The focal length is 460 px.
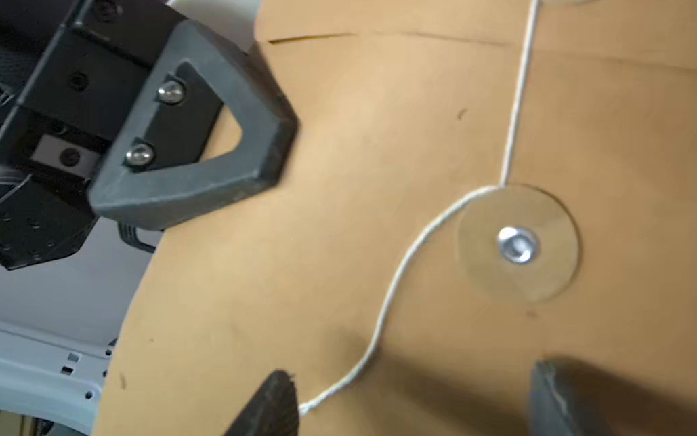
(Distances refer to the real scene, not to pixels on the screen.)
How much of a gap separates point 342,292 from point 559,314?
0.049m

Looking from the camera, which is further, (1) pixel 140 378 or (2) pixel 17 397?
(2) pixel 17 397

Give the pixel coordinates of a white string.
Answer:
(523,76)

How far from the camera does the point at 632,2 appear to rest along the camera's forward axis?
0.231 ft

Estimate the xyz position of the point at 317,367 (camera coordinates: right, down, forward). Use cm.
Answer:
(-0.6, 3.2, 11.9)

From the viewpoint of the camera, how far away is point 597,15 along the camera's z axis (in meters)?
0.074

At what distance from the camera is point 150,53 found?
159mm

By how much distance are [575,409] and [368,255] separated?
5.1cm

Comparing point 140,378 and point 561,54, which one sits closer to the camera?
point 561,54

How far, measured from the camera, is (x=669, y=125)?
0.239 ft

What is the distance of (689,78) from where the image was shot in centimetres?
6.9

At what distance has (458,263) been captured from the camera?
98 mm

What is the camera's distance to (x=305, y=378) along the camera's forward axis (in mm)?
121

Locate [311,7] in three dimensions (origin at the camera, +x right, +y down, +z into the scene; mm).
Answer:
(-10, -55, 122)

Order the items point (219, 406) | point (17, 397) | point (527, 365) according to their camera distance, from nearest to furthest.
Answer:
point (527, 365) < point (219, 406) < point (17, 397)

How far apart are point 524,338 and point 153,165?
0.118 m

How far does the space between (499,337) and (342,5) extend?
0.273 ft

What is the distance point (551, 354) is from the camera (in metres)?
0.091
